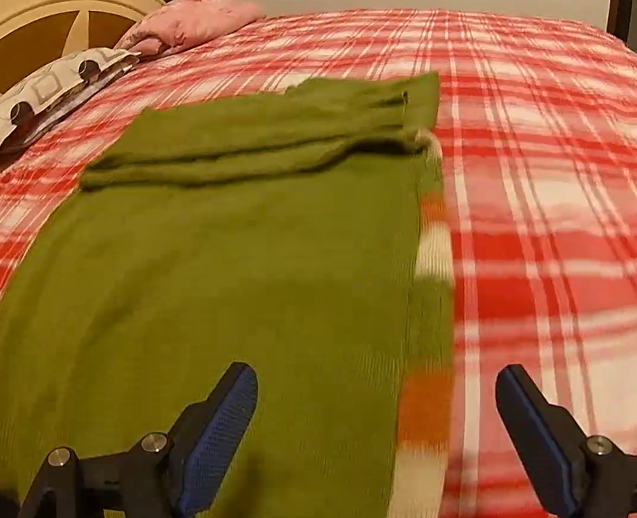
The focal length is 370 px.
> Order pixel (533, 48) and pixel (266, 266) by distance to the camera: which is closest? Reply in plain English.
Pretty sure it's pixel (266, 266).
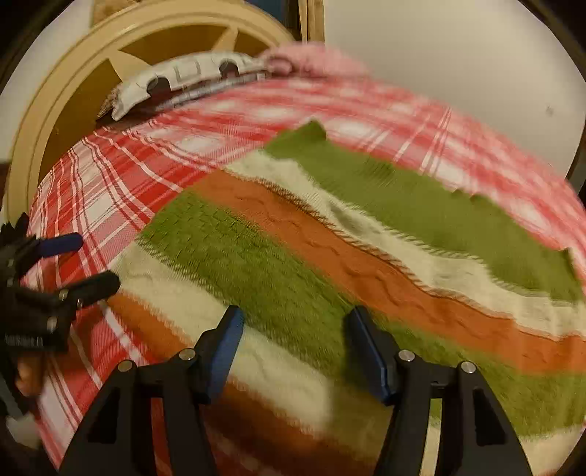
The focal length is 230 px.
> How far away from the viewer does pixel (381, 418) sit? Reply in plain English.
Somewhere near 8.2 cm.
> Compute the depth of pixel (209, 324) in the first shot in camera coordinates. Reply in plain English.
Roughly 19.8 cm.
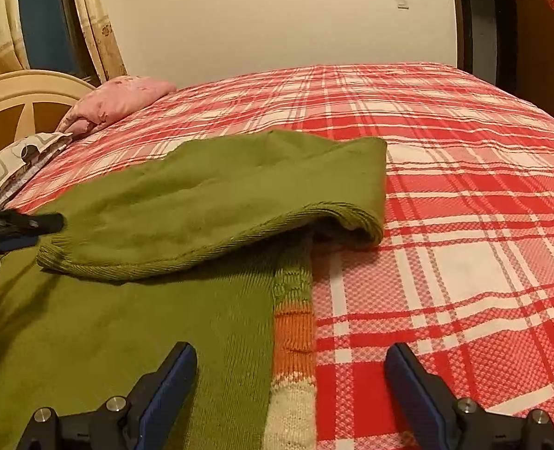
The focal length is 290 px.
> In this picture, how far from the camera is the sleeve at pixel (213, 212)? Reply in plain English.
Approximately 19.0 cm.
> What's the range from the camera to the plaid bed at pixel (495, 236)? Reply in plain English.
The camera is 14.9 cm from the plaid bed at pixel (495, 236).
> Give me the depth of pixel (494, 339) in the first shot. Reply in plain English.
Looks like 16.0 cm.
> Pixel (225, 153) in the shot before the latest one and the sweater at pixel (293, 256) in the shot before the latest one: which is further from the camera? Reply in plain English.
Pixel (225, 153) in the shot before the latest one, by depth.
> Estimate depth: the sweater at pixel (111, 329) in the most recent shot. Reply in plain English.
I'd estimate 14.1 cm.
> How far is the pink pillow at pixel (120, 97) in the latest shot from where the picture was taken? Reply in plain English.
Roughly 101.2 cm.
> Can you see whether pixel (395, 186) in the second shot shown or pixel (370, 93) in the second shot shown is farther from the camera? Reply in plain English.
Looks like pixel (370, 93) in the second shot shown.
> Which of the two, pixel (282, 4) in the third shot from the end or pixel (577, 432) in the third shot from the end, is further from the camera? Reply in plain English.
That would be pixel (282, 4) in the third shot from the end.
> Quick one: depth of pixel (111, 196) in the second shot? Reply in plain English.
I'd say 20.7 cm.
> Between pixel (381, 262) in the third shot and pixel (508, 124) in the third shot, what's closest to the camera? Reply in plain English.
Pixel (381, 262) in the third shot is nearer.
